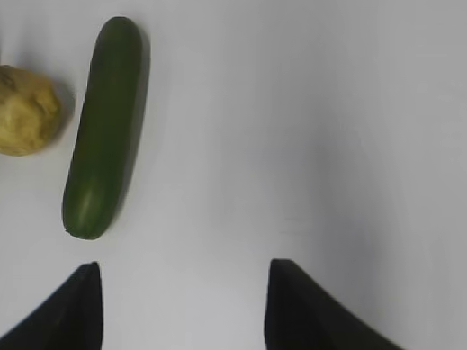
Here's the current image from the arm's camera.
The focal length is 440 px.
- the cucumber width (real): 0.040 m
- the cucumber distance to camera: 0.327 m
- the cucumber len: 0.177 m
